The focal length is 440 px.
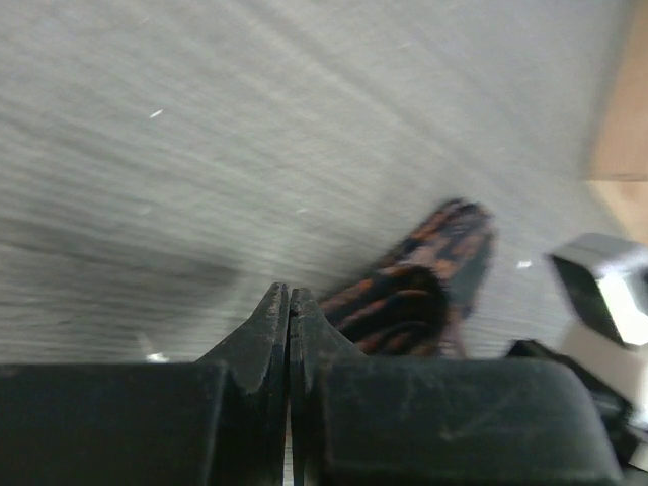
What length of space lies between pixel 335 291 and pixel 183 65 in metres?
0.111

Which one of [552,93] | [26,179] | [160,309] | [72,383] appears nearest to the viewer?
[72,383]

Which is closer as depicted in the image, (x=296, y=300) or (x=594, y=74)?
(x=296, y=300)

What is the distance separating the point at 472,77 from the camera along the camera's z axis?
0.249 meters

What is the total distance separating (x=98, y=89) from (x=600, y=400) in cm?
20.9

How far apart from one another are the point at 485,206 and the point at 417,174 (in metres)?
0.076

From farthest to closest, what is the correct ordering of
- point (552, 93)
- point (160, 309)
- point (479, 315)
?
point (552, 93), point (479, 315), point (160, 309)

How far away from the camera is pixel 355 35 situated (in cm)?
18.4

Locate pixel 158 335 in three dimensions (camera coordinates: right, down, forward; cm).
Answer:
(-5.5, 3.1, 14.1)

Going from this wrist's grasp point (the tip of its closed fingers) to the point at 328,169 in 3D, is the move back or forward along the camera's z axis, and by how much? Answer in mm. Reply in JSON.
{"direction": "forward", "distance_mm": 35}

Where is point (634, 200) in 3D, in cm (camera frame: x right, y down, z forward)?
(27.5, -3.7, 40.6)

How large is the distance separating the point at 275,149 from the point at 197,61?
41 millimetres

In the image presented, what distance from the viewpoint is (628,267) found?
179 mm

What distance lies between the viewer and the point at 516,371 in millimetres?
35

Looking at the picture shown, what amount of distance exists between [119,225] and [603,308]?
0.634 ft

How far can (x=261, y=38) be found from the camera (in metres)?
0.153

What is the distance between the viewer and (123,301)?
132 mm

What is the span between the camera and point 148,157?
131mm

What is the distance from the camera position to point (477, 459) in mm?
31

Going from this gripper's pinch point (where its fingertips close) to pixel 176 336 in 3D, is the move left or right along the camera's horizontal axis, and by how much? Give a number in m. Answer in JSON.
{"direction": "left", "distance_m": 0.038}

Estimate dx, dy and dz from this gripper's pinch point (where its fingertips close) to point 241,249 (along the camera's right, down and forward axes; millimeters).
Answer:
(-18, -16, 11)

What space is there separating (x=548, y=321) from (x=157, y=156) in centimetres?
36.1

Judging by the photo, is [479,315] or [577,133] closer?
[479,315]

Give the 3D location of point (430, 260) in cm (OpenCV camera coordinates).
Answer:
(5.3, 0.9, 22.3)

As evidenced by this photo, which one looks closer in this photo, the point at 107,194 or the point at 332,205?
the point at 107,194

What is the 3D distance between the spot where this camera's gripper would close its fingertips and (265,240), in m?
0.028

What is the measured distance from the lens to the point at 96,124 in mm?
119
